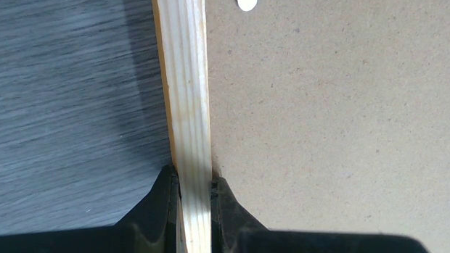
Give me the fingertip distance to the small metal clip at pixel 250,1. Report lengths in cm.
8.1 cm

